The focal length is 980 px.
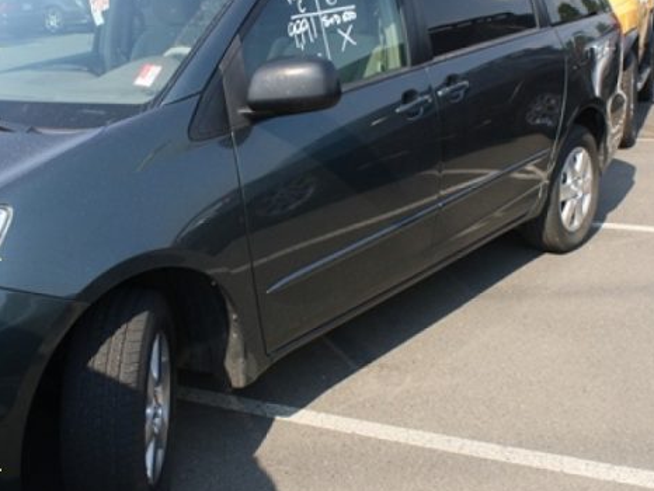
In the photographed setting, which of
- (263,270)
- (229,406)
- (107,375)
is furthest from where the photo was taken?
(229,406)

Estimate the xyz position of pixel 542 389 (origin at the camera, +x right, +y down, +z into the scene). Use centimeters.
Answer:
(87, 58, 405)

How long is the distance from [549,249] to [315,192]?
103 inches

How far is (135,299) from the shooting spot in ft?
9.38

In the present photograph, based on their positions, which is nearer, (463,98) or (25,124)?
(25,124)

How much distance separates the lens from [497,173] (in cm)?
468

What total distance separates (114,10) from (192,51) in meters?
0.60

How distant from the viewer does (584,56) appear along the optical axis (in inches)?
216

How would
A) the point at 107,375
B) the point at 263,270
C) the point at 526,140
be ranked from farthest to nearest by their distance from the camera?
the point at 526,140 → the point at 263,270 → the point at 107,375

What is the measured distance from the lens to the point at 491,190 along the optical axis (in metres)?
4.66

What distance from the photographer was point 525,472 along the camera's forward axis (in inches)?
135

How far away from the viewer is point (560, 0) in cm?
543

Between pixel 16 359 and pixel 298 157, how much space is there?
1.28 metres

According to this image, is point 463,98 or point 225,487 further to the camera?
point 463,98

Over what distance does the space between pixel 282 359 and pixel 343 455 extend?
869mm

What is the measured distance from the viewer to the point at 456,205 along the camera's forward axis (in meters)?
4.37

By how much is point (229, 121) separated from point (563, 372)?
1905 millimetres

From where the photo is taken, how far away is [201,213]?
2987 mm

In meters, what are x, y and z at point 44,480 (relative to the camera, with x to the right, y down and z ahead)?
(-0.95, 0.79, 3.27)

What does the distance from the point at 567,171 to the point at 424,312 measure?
1.37 m

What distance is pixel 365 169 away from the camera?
12.2 ft

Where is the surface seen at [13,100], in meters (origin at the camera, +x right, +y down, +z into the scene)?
(-1.07, -0.50, 3.27)

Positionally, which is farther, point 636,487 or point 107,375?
point 636,487
